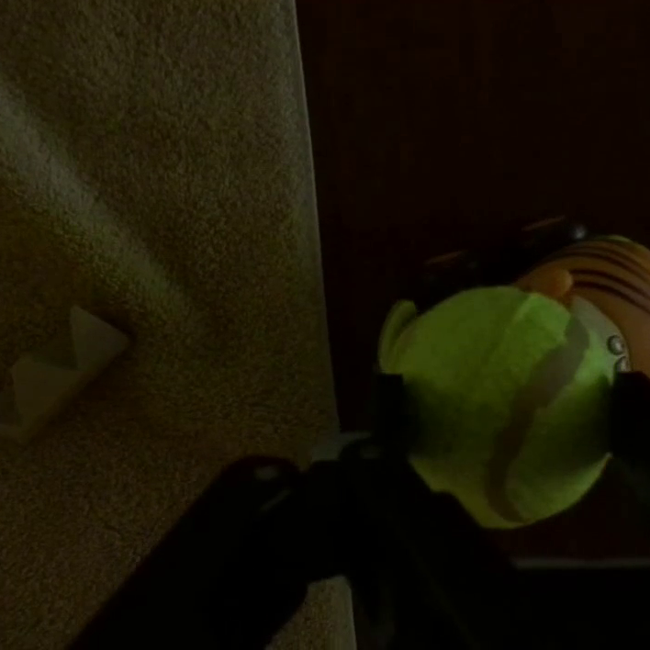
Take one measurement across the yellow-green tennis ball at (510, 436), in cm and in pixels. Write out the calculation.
Actual size ≈ 6.0 cm
Endpoints: (484, 288), (527, 524)
Apparent size = √((527 − 484)² + (524 − 288)²) = 240 px
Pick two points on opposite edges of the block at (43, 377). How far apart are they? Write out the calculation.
Actual size ≈ 2.3 cm
Endpoints: (23, 356), (67, 402)
Apparent size = √((67 − 23)² + (402 − 356)²) = 64 px
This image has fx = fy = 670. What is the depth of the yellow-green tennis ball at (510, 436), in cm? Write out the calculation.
Distance = focal length × actual size / apparent size = 670 × 6.0 / 240 = 16.8 cm
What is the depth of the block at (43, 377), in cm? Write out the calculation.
Distance = focal length × actual size / apparent size = 670 × 2.3 / 64 = 24.1 cm
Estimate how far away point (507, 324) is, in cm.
16.2
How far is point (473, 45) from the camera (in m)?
0.278
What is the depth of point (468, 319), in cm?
16.6
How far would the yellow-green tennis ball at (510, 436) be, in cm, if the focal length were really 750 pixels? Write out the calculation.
Distance = focal length × actual size / apparent size = 750 × 6.0 / 240 = 18.8 cm
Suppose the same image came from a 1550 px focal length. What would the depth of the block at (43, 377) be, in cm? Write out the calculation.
Distance = focal length × actual size / apparent size = 1550 × 2.3 / 64 = 55.7 cm
